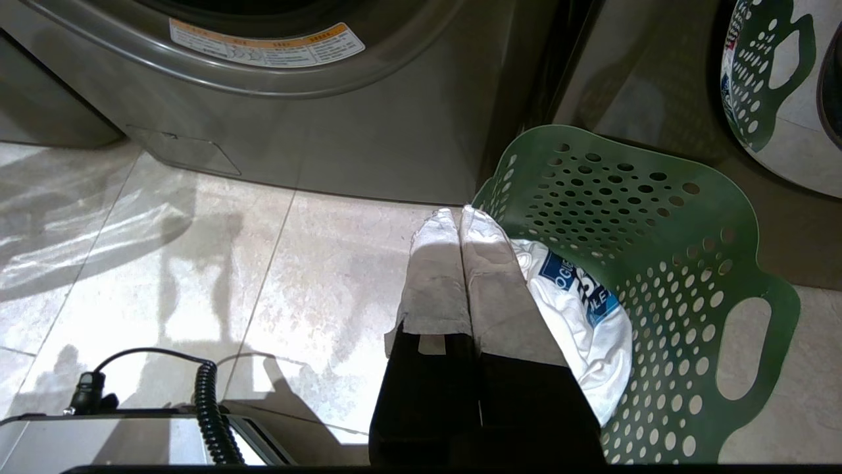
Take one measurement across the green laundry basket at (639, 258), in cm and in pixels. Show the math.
Physical size ≈ 33.4 cm
Edge pixels: (570, 126), (732, 433)
Apparent size = √((732 − 570)² + (433 − 126)²) = 347 px
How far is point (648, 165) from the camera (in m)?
0.482
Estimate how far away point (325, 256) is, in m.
0.775
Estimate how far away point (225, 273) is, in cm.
76.4
